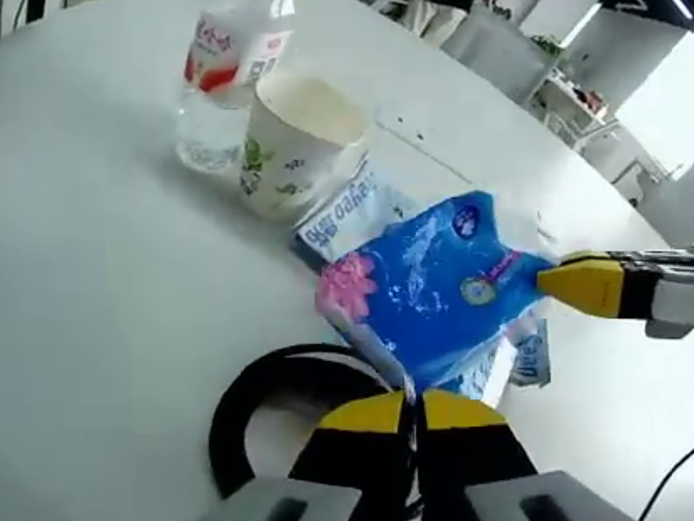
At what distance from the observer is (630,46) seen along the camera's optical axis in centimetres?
301.0

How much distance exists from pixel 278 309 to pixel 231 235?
0.06m

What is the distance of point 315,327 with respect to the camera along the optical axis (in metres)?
0.21

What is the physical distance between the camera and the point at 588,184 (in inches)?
27.78

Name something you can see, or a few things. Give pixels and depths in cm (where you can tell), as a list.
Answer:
- white table [49,289]
- paper cup [293,137]: 18.3 cm
- water bottle [226,69]

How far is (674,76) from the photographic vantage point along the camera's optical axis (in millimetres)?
2197

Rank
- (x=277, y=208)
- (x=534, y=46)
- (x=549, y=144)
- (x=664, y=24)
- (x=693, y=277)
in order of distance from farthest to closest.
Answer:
1. (x=664, y=24)
2. (x=534, y=46)
3. (x=549, y=144)
4. (x=277, y=208)
5. (x=693, y=277)

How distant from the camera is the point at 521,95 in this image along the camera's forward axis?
4.163 ft

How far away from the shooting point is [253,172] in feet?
0.70

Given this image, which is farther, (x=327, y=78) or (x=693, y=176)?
(x=693, y=176)

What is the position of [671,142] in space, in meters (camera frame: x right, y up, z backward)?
(2.976, 1.074, -2.132)

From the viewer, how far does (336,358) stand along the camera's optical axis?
0.623 ft

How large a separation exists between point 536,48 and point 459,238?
59.96 inches

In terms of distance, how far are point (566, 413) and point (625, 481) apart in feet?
0.39

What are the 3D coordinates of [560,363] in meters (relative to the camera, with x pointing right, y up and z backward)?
(0.195, -0.102, -0.280)

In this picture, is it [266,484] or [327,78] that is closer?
[266,484]

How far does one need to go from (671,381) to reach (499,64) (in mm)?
1382

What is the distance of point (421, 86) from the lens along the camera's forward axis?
1.767 ft
